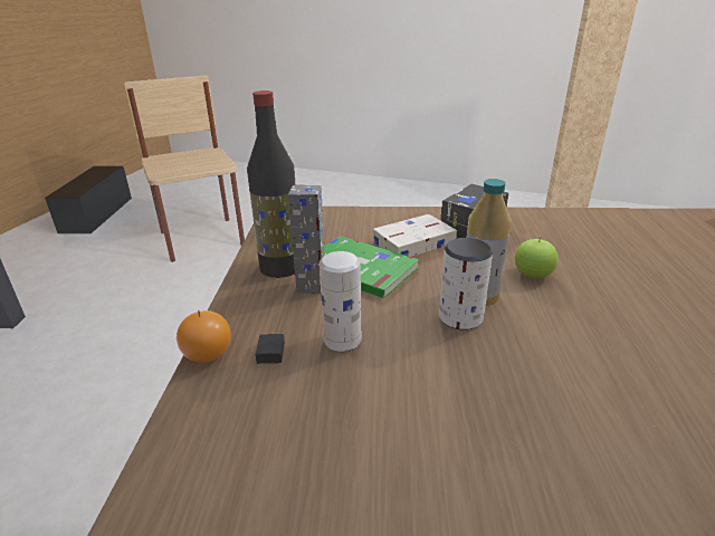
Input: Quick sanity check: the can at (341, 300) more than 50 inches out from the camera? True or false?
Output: false
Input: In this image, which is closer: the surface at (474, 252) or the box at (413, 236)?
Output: surface at (474, 252)
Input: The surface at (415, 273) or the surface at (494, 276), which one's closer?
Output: surface at (494, 276)
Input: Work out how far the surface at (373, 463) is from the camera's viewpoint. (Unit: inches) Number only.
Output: 20.7
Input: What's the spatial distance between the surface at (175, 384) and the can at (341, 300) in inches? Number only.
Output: 9.3
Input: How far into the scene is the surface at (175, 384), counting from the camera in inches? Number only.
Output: 24.9
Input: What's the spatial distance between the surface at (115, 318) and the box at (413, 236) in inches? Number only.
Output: 69.1
